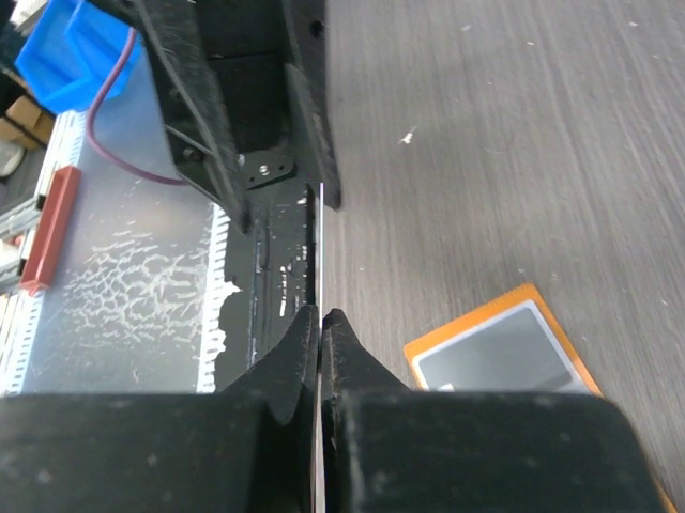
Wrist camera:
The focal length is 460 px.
farther from lens, the surface at (280, 266) or the surface at (81, 160) = surface at (81, 160)
point-to-point distance the surface at (280, 266)–the surface at (673, 83) (centimeters) = 34.1
farther one between the surface at (673, 83) and the surface at (438, 39) = surface at (438, 39)
camera-to-surface at (29, 188) distance (centimeters) = 299.9
front-most of the surface at (34, 155), the surface at (634, 89) = surface at (634, 89)
spatial distance the surface at (34, 155) to the surface at (634, 89) (centimeters) = 370.3
distance between the surface at (438, 39) and the surface at (81, 160) (centimeters) = 61.2
